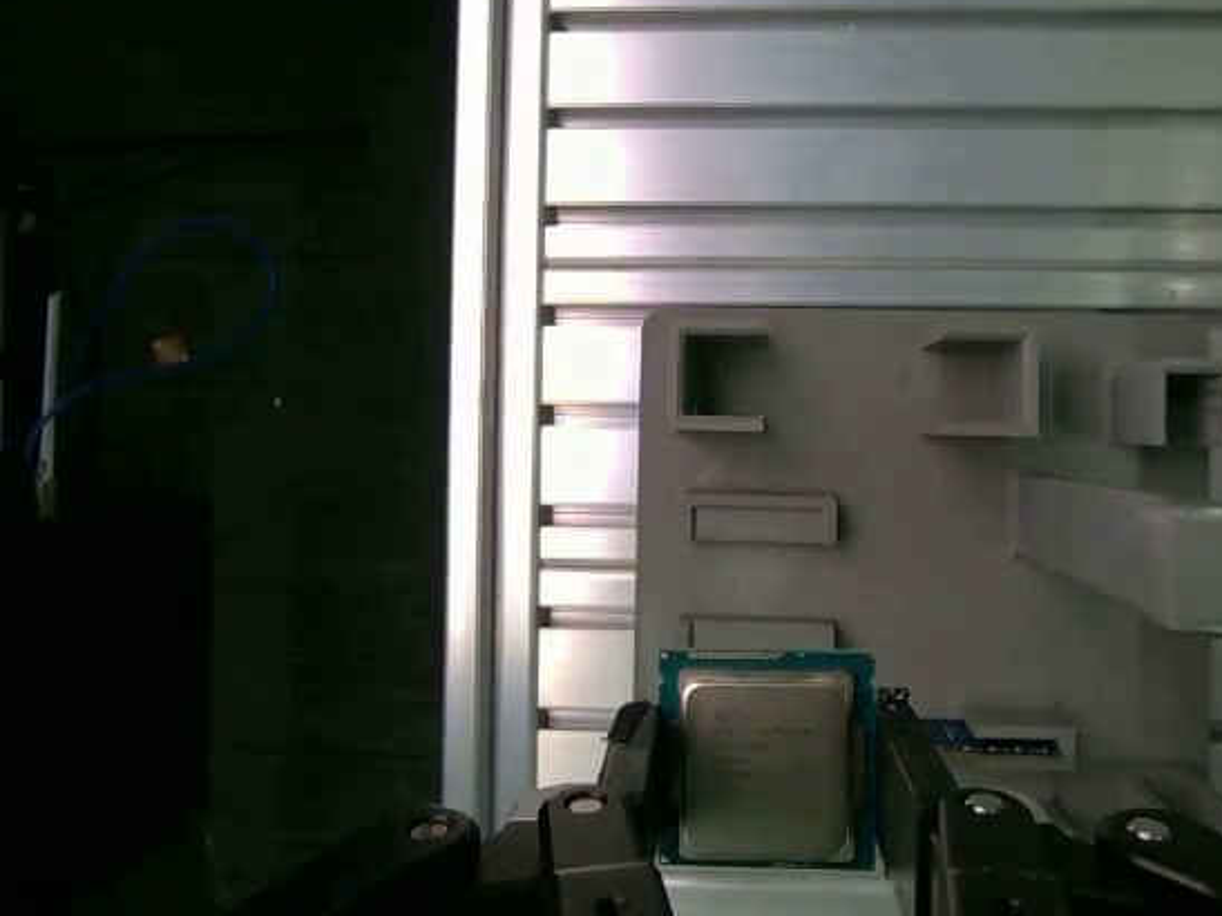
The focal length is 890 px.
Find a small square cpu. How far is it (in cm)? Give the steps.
Pixel: (771, 727)
Opposite edges: (768, 653), (768, 863)
Span in pixels = 863 - 653 = 210 px
Physical span ~ 3.4 cm
Depth = focal length * physical span / span in pixels = 890 * 3.4 / 210 = 14.4 cm
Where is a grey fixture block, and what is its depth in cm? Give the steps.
Pixel: (1194, 564)
Opposite edges: (1141, 612), (1157, 497)
Span in pixels = sqrt((1157 - 1141)**2 + (612 - 497)**2) = 116 px
Physical span ~ 2.8 cm
Depth = focal length * physical span / span in pixels = 890 * 2.8 / 116 = 21.5 cm
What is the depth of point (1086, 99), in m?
0.35
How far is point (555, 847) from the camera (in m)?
0.10
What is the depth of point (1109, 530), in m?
0.23
